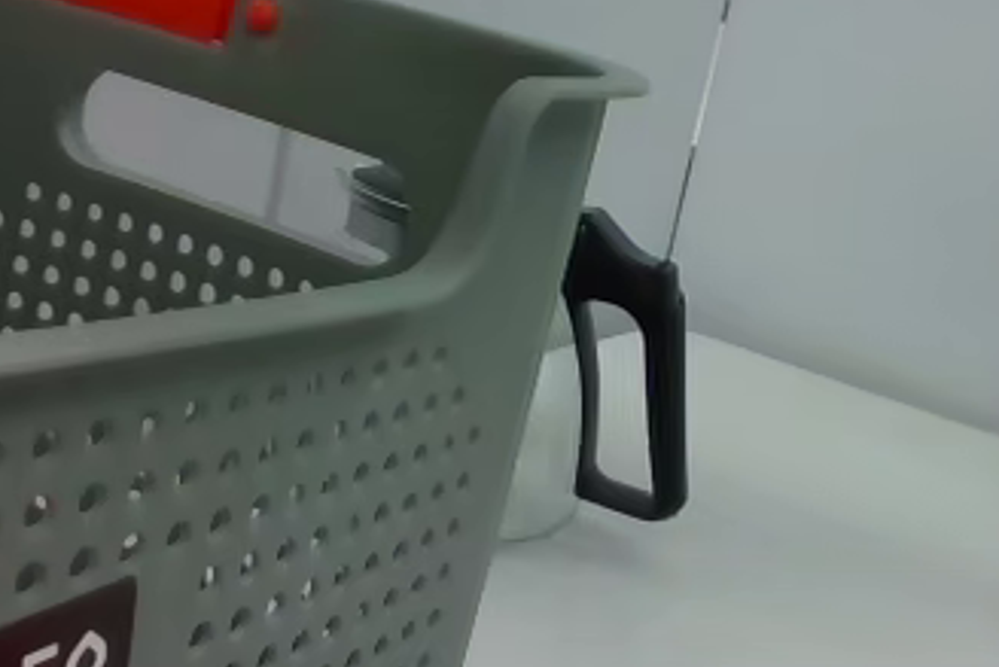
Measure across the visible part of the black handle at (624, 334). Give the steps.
Actual span: about 10.2 cm
Edges: (623, 232), (628, 515)
Apparent span = sqrt((628 - 623)^2 + (515 - 232)^2) = 283 px
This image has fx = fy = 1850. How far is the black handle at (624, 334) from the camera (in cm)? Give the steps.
Depth = focal length * actual span / apparent span = 1850 * 10.2 / 283 = 66.7 cm
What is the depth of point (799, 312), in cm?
101.5
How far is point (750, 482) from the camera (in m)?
0.793
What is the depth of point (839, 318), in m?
1.005
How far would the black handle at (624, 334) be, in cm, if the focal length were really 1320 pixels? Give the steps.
Depth = focal length * actual span / apparent span = 1320 * 10.2 / 283 = 47.6 cm
